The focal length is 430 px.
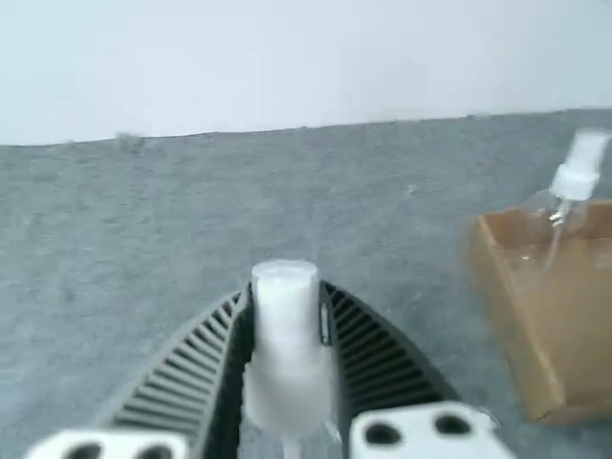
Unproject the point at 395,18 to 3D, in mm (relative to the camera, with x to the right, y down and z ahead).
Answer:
(85, -204, 408)

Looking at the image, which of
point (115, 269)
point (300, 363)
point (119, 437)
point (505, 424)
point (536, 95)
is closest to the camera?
point (119, 437)

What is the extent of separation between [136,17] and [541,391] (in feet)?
1.492

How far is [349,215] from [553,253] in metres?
0.179

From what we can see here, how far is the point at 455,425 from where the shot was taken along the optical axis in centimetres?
7.6

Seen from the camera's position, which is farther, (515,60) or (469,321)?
(515,60)

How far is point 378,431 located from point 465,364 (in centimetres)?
27.5

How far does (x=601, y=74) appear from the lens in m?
0.459

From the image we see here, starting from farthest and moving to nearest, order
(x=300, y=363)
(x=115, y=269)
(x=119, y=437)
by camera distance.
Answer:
(x=115, y=269) → (x=300, y=363) → (x=119, y=437)

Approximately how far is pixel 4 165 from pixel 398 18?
1.421ft

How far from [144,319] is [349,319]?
282 mm

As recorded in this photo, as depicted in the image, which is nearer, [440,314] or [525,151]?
[440,314]

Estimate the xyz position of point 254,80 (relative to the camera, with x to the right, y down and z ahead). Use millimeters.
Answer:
(-53, -161, 449)

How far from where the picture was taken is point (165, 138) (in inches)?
19.12

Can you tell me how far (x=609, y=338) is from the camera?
0.330 meters

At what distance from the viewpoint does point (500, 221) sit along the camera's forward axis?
36.0 centimetres

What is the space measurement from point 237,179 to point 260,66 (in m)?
0.117

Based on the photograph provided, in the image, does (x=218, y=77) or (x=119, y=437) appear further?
(x=218, y=77)

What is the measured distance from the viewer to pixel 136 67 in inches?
17.25

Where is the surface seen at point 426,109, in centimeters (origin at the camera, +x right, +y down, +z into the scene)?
(13.5, -14.0, 48.2)

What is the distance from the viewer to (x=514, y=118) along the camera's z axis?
19.04 inches

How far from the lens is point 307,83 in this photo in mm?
453

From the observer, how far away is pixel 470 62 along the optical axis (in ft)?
1.457
